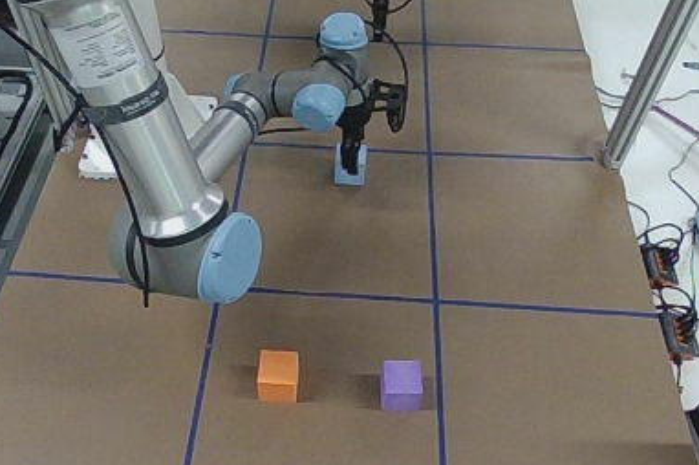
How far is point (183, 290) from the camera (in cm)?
85.3
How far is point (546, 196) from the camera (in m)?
1.388
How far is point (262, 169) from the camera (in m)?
1.436
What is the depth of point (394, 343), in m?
1.184
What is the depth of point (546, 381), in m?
1.146
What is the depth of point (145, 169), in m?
0.752
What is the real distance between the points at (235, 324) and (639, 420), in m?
0.692
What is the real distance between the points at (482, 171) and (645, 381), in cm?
54.8
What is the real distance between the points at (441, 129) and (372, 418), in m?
0.738
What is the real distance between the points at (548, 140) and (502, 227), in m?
0.296
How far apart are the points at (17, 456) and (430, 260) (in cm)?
79.5
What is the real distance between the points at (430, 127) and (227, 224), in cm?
84.0
